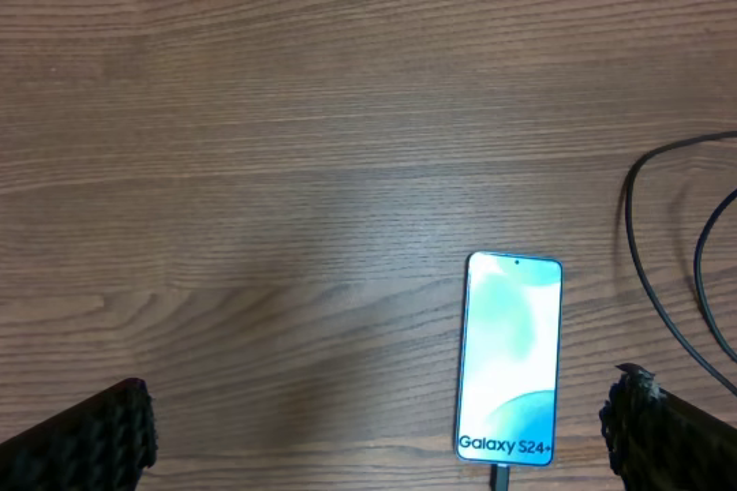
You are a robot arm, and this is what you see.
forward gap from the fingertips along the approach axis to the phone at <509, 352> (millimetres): 200
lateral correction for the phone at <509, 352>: right
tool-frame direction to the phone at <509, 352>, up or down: down
